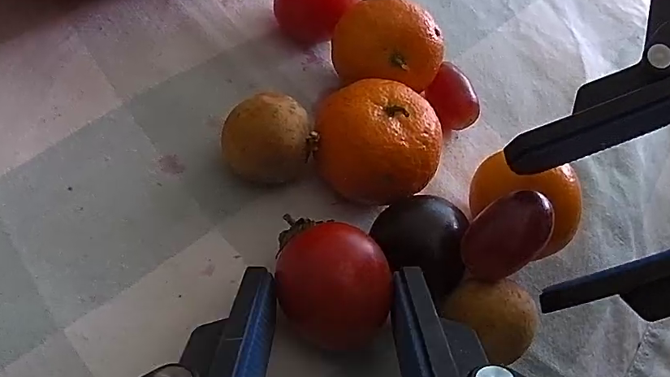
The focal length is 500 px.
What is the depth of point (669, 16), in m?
0.106
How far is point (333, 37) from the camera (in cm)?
16.7
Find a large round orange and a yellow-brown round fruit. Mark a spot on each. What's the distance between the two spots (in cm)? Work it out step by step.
Large round orange: at (380, 136), depth ~ 13.7 cm
Yellow-brown round fruit: at (267, 128), depth ~ 13.5 cm
Gap across the image ~ 3.1 cm
Depth gap = 13.7 - 13.5 = 0.2 cm
Total distance = sqrt(gap across the image**2 + depth gap**2) = sqrt(3.1**2 + 0.2**2) = 3.1 cm
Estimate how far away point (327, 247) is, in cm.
11.7
